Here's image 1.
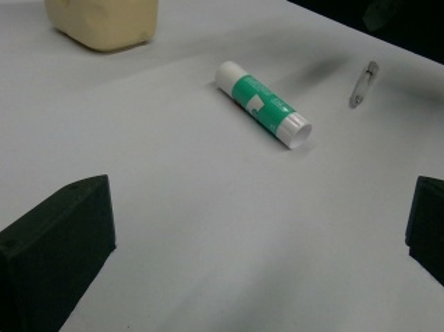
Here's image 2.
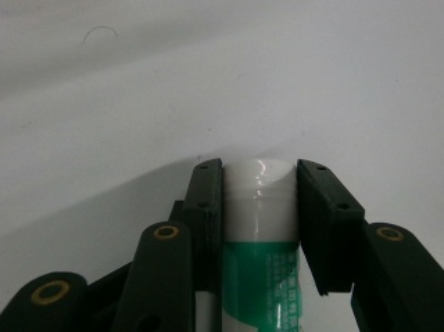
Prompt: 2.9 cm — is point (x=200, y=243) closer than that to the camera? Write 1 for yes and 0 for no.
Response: 0

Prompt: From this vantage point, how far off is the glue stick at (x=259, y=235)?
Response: 7.6 cm

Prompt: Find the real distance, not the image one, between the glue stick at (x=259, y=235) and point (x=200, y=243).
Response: 1.5 cm

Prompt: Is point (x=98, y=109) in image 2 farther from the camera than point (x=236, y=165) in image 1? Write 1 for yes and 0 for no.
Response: 0

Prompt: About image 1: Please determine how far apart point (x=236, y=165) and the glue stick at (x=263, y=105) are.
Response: 5.7 cm

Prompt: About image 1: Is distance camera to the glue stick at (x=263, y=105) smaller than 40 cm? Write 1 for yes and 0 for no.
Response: 1

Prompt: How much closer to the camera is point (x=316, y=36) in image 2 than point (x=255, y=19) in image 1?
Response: 30.0 cm

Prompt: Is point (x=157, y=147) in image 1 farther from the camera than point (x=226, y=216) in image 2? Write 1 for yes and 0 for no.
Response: 1

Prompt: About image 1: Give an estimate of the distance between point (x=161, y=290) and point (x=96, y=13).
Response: 23.0 cm

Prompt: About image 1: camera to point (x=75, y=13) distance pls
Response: 26.1 cm

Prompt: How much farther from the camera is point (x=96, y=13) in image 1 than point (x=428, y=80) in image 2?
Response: 9.1 cm

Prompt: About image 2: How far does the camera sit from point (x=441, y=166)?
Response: 15.1 cm

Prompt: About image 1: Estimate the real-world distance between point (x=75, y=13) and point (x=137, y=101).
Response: 10.1 cm

